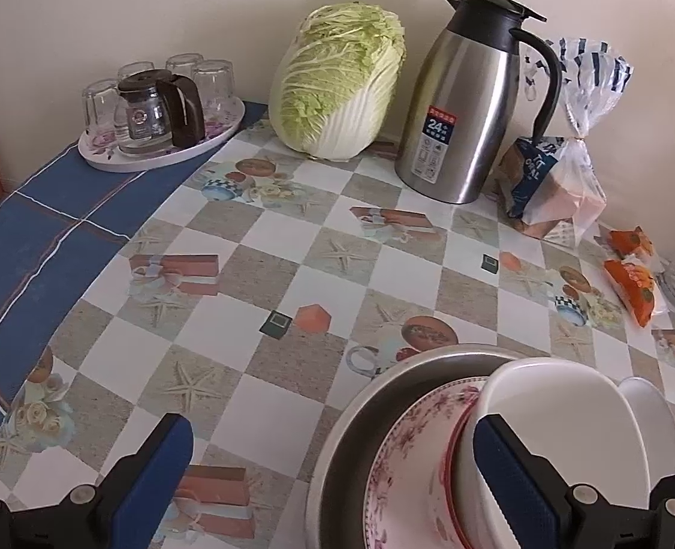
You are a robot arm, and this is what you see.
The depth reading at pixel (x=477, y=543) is 117 mm.
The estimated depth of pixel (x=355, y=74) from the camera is 367 mm.
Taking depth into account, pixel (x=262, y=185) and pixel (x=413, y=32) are 319 mm apart.
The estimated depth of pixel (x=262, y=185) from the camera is 431 mm.
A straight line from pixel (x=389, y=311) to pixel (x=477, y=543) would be 228 mm long.
